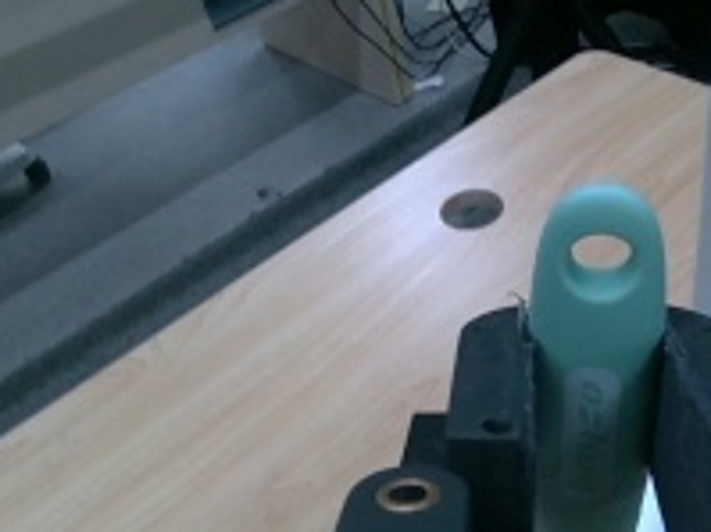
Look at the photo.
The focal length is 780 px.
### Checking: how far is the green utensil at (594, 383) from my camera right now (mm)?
Relative to the camera, the green utensil at (594, 383) sits at a depth of 93 millimeters.

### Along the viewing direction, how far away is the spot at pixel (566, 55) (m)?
The spot at pixel (566, 55) has a depth from the camera of 1.631 meters.

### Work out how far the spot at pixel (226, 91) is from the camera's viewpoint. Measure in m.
Along the camera's viewing axis, the spot at pixel (226, 91) is 2.147 meters out.

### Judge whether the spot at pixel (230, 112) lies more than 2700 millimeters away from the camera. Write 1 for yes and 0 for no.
0

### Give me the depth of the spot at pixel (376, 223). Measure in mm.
The z-distance from the camera to the spot at pixel (376, 223) is 615 millimeters.

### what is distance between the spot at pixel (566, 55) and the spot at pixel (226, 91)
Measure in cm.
The actual distance between the spot at pixel (566, 55) and the spot at pixel (226, 91) is close to 92.2 centimeters.

